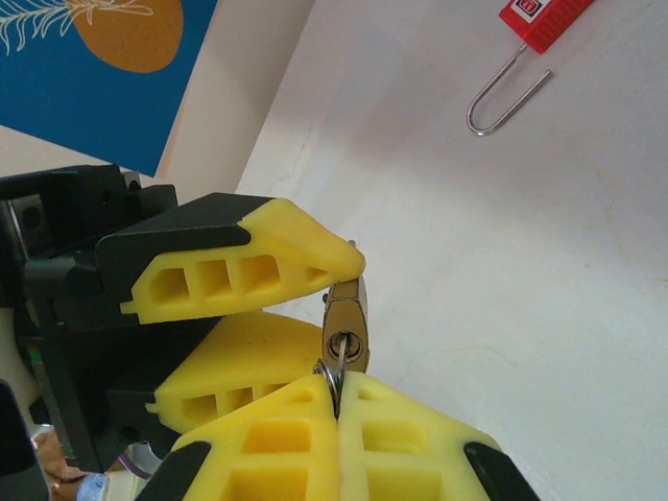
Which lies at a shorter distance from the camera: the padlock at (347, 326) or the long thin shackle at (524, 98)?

the padlock

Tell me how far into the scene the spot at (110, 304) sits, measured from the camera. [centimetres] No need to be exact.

11 centimetres

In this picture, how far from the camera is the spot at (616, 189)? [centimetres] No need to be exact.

20 centimetres

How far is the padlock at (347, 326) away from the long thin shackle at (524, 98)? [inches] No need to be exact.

9 inches

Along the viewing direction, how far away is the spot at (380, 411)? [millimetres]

73 millimetres

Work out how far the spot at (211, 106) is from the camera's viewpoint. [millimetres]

688 millimetres

